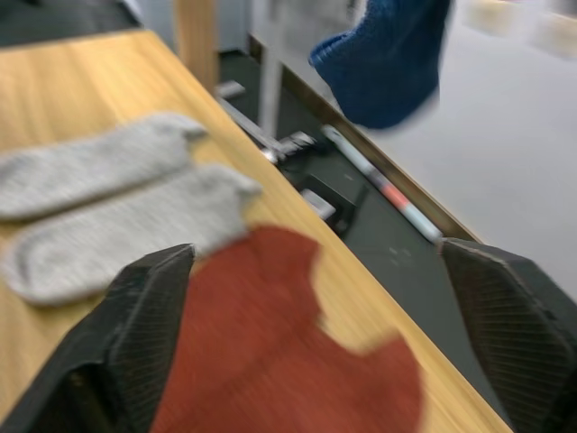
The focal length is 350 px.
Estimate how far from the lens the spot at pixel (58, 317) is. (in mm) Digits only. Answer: 237
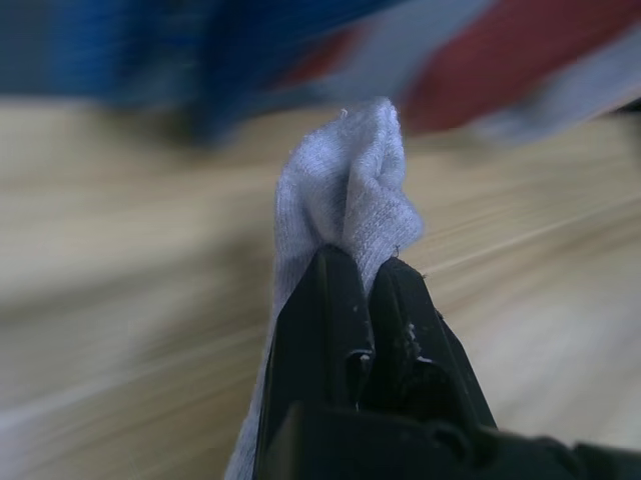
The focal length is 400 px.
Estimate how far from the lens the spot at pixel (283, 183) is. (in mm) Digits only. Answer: 109
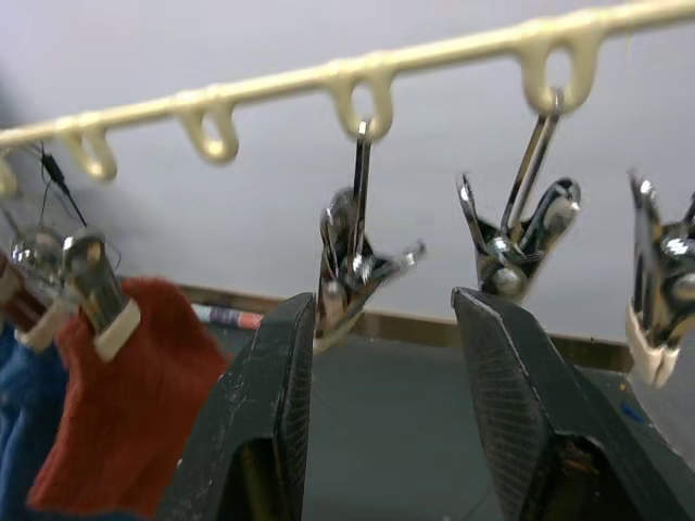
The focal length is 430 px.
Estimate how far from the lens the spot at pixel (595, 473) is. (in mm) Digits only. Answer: 58
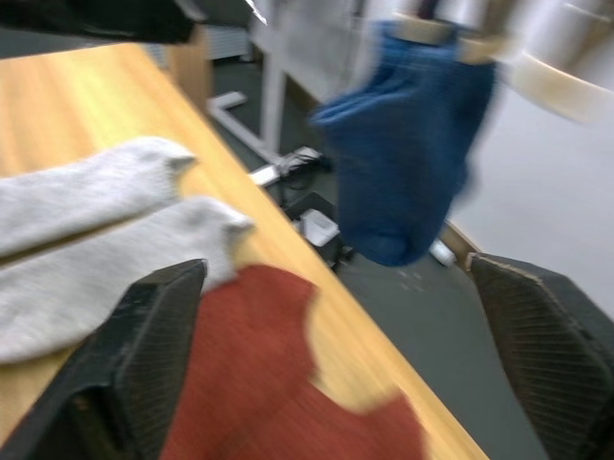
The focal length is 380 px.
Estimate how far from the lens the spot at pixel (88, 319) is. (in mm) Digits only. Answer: 231
